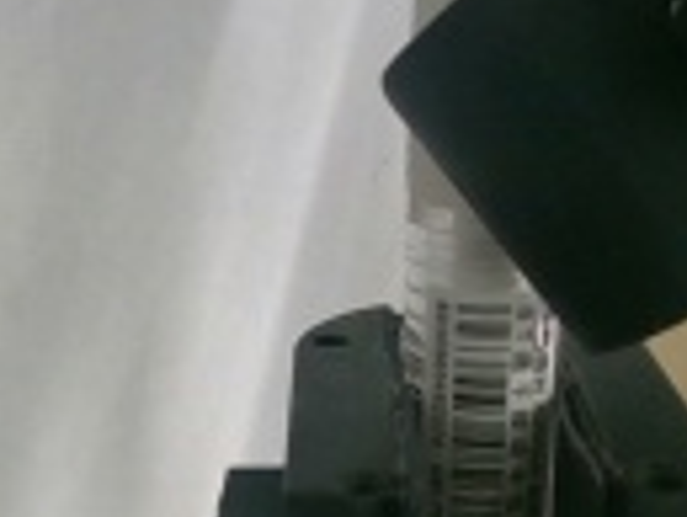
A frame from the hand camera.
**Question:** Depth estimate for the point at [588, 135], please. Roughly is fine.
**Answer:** 6 centimetres

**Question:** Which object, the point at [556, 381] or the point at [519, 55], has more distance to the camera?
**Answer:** the point at [556, 381]

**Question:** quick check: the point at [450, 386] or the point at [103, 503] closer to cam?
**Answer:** the point at [450, 386]

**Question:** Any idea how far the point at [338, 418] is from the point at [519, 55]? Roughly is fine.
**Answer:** 3 centimetres

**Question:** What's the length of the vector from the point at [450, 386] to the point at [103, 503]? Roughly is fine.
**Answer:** 7 centimetres

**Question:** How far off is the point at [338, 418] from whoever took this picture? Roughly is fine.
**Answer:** 9 centimetres

